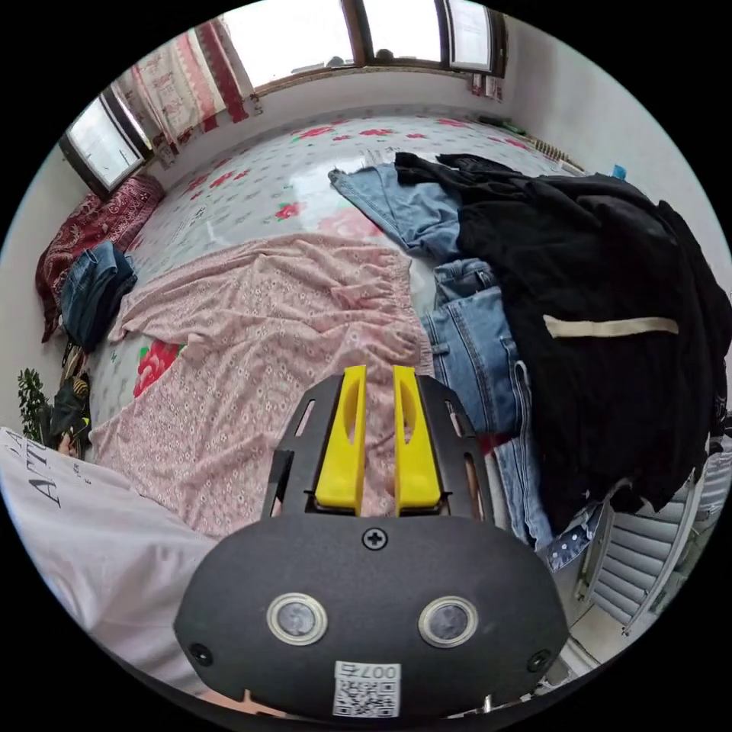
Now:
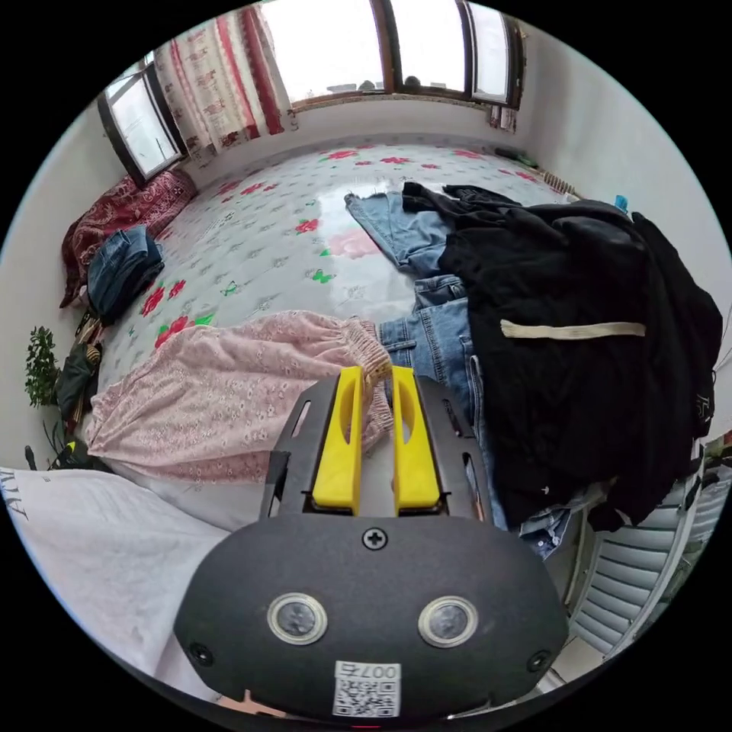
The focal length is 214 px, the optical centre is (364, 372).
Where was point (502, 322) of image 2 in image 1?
[546, 318]
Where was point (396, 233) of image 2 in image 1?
[397, 210]
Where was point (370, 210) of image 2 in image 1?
[360, 186]
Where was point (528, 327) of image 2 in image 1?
[572, 323]
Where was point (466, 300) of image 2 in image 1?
[498, 290]
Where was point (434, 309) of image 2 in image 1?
[463, 303]
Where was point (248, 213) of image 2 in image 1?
[220, 205]
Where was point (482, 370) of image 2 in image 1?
[530, 379]
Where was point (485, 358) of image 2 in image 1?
[534, 365]
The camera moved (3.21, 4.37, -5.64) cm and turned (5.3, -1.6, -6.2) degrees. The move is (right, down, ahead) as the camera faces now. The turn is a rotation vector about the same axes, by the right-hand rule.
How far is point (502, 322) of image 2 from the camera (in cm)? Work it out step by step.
Match in image 1: (546, 318)
Lens distortion: too large to triangulate
Depth ~ 23.8 cm
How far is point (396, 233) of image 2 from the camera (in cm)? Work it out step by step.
Match in image 1: (397, 210)
Lens distortion: too large to triangulate
Depth ~ 41.5 cm
